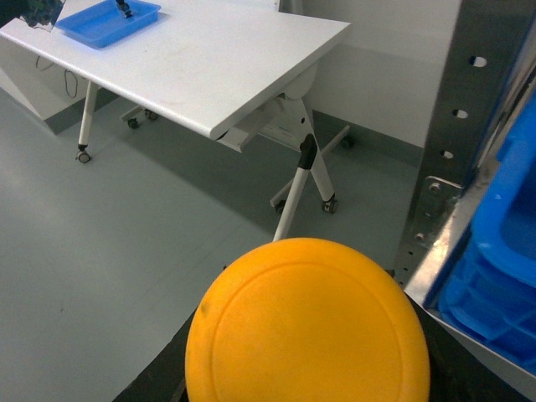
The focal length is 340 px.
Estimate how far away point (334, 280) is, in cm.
6.7
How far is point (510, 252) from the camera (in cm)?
19.9
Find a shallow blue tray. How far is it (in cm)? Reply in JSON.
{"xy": [108, 20], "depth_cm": 111.9}
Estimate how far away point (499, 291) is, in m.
0.225
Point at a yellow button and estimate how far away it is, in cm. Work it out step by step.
Location: (305, 327)
Endpoints: (193, 319), (418, 319)
Apparent size = 418 - 193 = 225 px
Actual size: about 4.3 cm
Depth = focal length * actual size / apparent size = 340 * 4.3 / 225 = 6.5 cm
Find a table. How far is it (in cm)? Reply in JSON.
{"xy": [201, 67], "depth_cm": 78.0}
